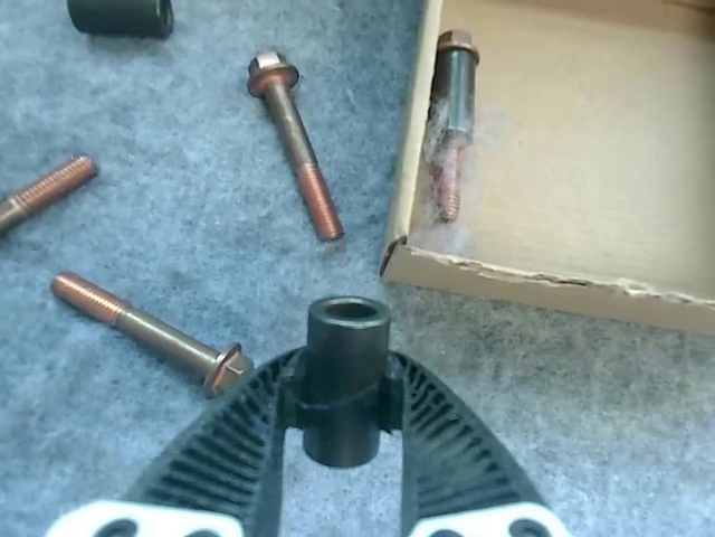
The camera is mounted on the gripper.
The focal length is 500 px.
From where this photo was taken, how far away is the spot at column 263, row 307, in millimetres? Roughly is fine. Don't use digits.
one hundred eighty-three millimetres
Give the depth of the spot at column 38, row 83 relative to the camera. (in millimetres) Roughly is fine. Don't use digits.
one hundred ninety-six millimetres
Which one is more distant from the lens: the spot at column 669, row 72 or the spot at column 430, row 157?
the spot at column 669, row 72
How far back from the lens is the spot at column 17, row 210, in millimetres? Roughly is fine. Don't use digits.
one hundred seventy-seven millimetres
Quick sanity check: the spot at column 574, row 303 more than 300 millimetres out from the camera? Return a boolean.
false
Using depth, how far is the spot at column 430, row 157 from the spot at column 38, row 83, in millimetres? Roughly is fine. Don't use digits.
one hundred fifty-five millimetres
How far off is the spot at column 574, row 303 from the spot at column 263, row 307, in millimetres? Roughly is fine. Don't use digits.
one hundred ten millimetres
